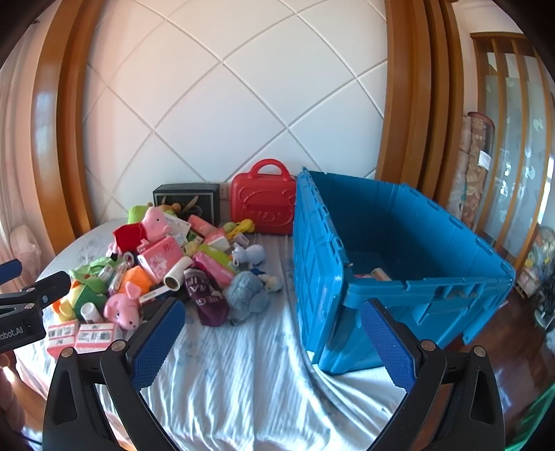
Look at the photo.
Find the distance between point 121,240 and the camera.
50.1 centimeters, roughly.
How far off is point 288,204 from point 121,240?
roughly 60.0 centimeters
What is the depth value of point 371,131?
80.6 centimeters or so.
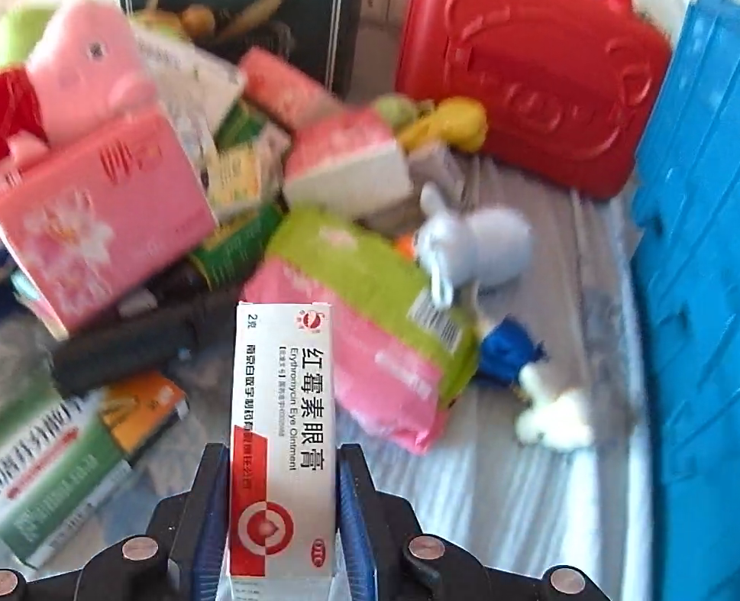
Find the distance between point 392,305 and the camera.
26.5 centimeters, roughly.
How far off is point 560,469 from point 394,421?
roughly 12.1 centimeters
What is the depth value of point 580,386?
31.7 centimeters or so.
